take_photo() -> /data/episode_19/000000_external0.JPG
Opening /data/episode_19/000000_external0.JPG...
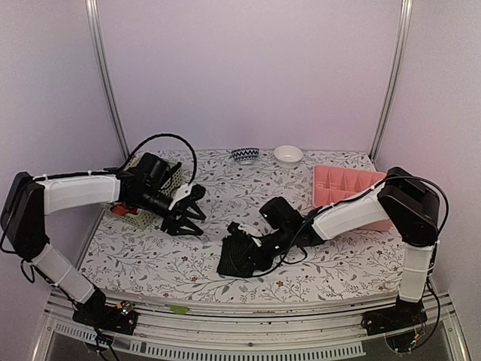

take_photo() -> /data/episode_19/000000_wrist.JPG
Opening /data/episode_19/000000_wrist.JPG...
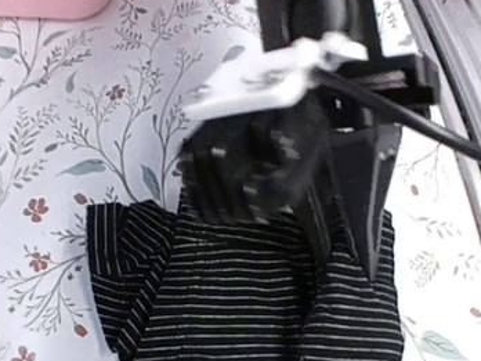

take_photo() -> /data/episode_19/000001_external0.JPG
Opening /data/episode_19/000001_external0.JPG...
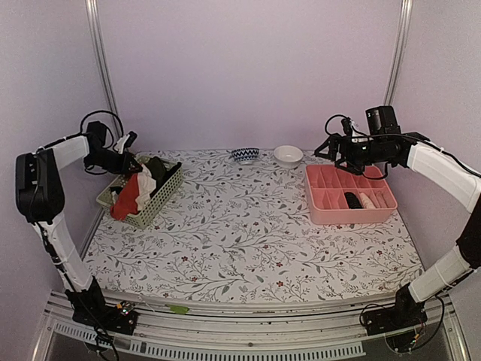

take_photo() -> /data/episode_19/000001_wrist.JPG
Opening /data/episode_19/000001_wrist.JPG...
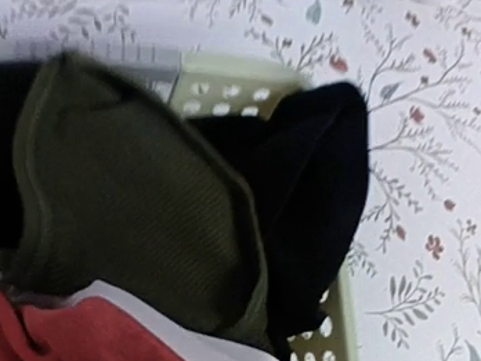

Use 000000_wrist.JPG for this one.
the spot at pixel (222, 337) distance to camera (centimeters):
21.9
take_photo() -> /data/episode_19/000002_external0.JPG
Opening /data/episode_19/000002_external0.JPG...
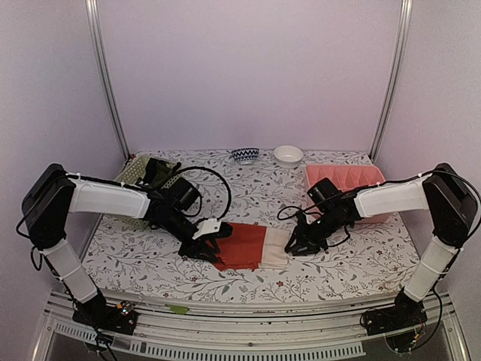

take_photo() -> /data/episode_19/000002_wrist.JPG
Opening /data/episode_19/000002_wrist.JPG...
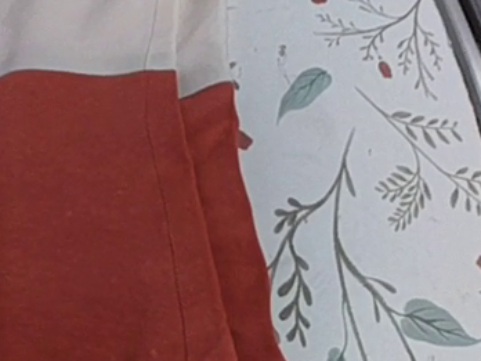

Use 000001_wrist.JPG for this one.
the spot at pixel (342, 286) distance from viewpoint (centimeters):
18.2
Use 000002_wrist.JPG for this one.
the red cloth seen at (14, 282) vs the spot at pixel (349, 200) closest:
red cloth seen at (14, 282)
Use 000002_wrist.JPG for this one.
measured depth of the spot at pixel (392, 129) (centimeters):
17.6
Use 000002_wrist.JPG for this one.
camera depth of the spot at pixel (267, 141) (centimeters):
16.9
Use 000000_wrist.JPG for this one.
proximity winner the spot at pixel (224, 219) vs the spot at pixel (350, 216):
spot at pixel (224, 219)
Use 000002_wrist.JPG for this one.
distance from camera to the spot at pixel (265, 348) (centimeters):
13.3
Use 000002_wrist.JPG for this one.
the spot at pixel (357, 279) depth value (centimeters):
15.4
